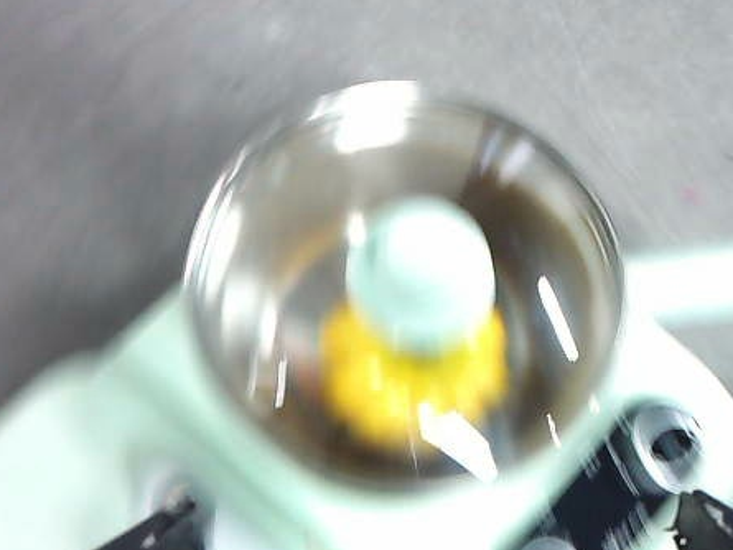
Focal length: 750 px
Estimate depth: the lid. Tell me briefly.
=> 8.9 inches, roughly.
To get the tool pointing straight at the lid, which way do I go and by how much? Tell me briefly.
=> 0.5 inches left and 0.4 inches up in the gripper's frame.
